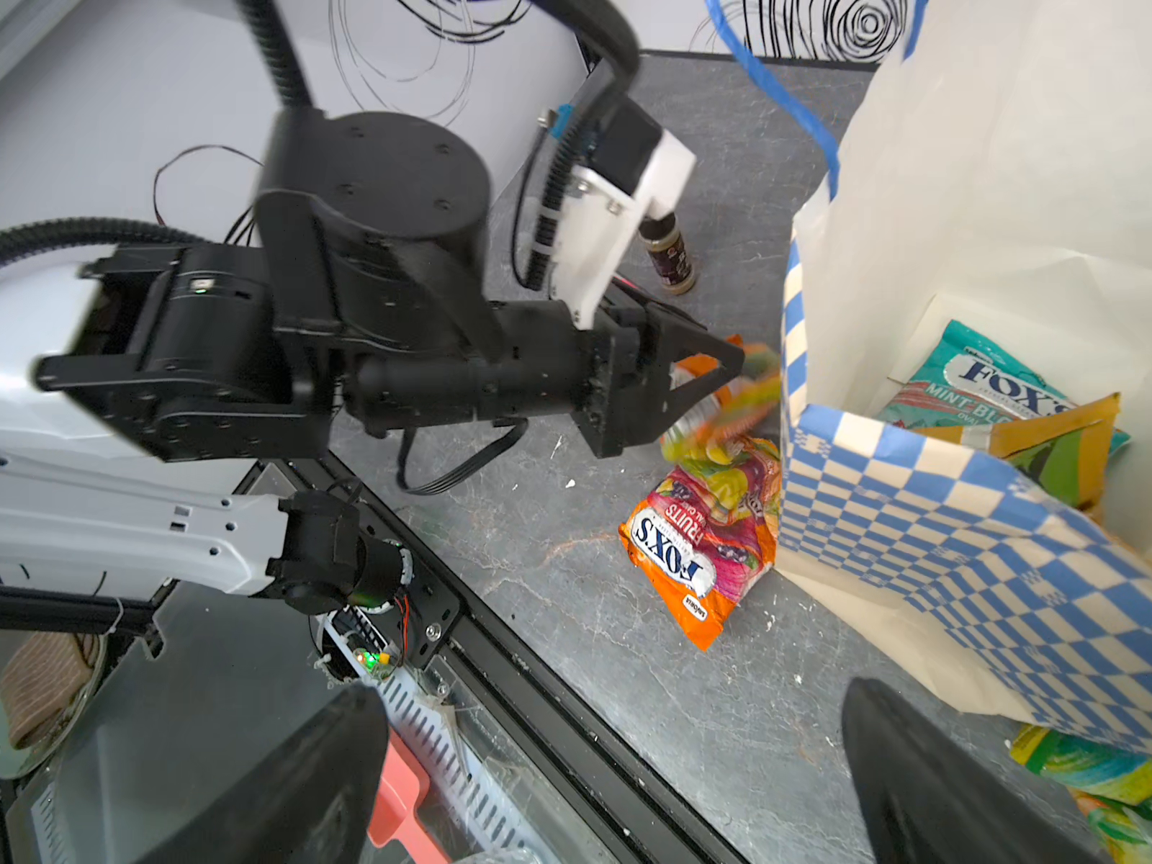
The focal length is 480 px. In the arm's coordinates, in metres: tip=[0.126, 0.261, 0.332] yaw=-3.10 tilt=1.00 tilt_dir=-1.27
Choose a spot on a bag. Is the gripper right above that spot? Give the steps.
Bag: at (1076, 199)
Going straight down, the gripper lands at: (763, 698)
Error right in the image ≈ 0.240 m
Error up in the image ≈ 0.259 m
Image right, in the arm's axes = (cos(yaw), sin(yaw)) = (cos(-3.10), sin(-3.10)) = (-0.999, -0.042)
Image up, in the arm's axes = (-sin(yaw), cos(yaw)) = (0.042, -0.999)
Move = error right · image right + error up · image up = 0.240 · (-0.999, -0.042) + 0.259 · (0.042, -0.999) = (-0.229, -0.269) m
Goal = tip + move = (0.126, 0.261) + (-0.229, -0.269) = (-0.103, -0.008) m
Distance to move = √((-0.229)² + (-0.269)²) = 0.353 m
Lined up (within 0.02 m)? 0.353 ≥ 0.02, so no
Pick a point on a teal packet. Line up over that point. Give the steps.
Teal packet: at (970, 385)
Going straight down, the gripper lands at: (763, 698)
Error right in the image ≈ 0.186 m
Error up in the image ≈ 0.199 m
Image right, in the arm's axes = (cos(yaw), sin(yaw)) = (cos(-3.10), sin(-3.10)) = (-0.999, -0.042)
Image up, in the arm's axes = (-sin(yaw), cos(yaw)) = (0.042, -0.999)
Move = error right · image right + error up · image up = 0.186 · (-0.999, -0.042) + 0.199 · (0.042, -0.999) = (-0.177, -0.207) m
Goal = tip + move = (0.126, 0.261) + (-0.177, -0.207) = (-0.051, 0.054) m
Distance to move = √((-0.177)² + (-0.207)²) = 0.272 m
Lined up already (within 0.02 m)? 0.272 ≥ 0.02, so no
